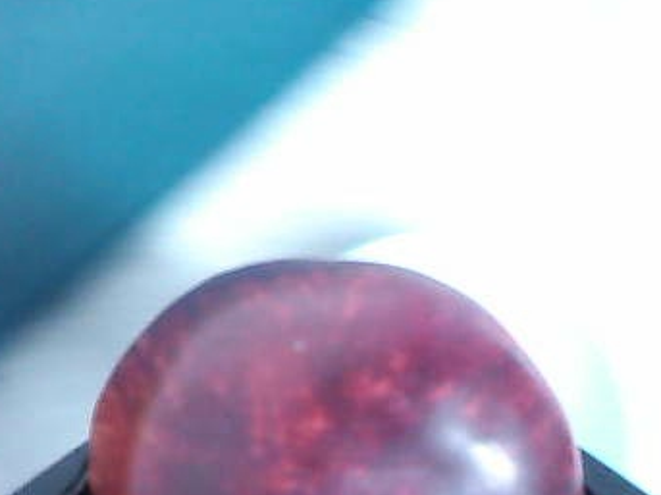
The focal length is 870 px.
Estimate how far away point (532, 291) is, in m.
0.34
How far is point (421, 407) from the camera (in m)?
0.09
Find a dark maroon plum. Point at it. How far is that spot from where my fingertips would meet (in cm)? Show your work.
Where the fingertips would meet: pixel (334, 459), depth ≈ 12.3 cm
Dark maroon plum: pixel (336, 470), depth ≈ 8.4 cm
Ahead = object depth - fingertip depth = 8.4 - 12.3 = -3.9 cm
Right of the fingertips ≈ 0.0 cm
Down from the fingertips ≈ -0.8 cm
Total distance = sqrt(ahead^2 + right^2 + down^2) = sqrt((-3.9)^2 + 0.0^2 + (-0.8)^2) = 4.0 cm
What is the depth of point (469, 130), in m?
0.36
